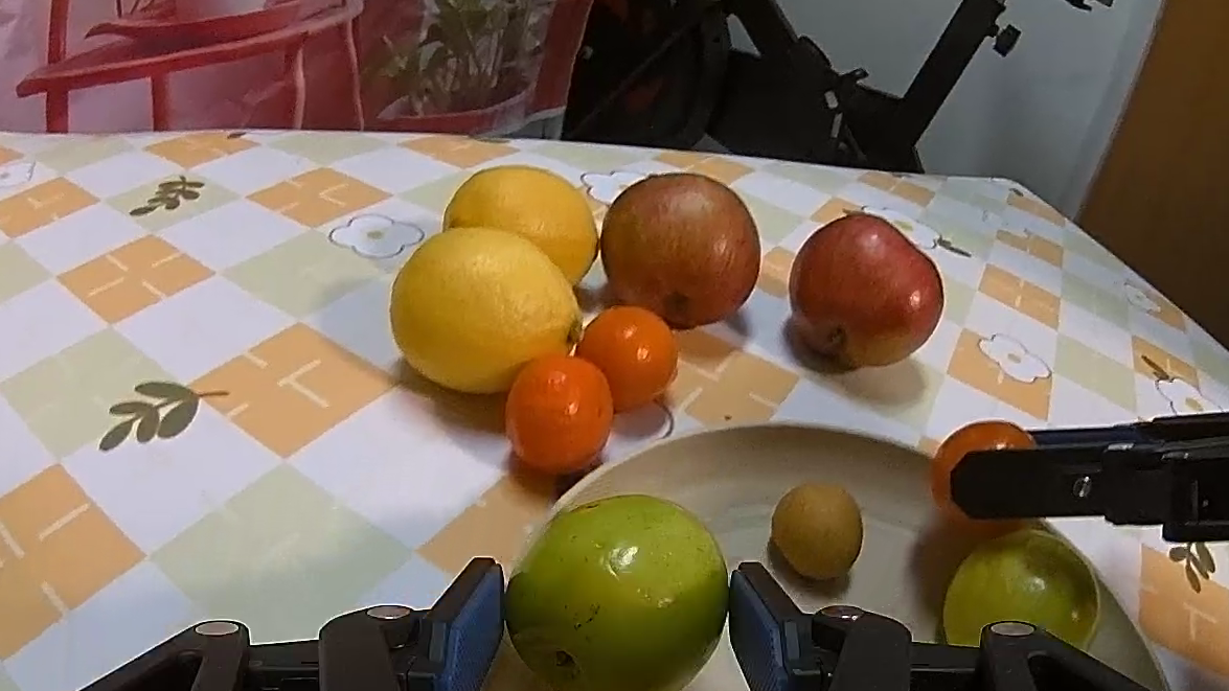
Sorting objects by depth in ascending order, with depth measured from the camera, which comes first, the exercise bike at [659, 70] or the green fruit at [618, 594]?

the green fruit

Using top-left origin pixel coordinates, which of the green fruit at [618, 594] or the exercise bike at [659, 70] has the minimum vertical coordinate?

the exercise bike

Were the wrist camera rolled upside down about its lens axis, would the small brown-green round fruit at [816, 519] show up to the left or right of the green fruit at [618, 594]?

left

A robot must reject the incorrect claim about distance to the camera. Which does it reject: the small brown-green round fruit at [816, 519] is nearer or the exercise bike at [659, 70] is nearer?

the exercise bike is nearer

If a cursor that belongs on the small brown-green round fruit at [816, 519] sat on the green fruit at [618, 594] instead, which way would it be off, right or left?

left

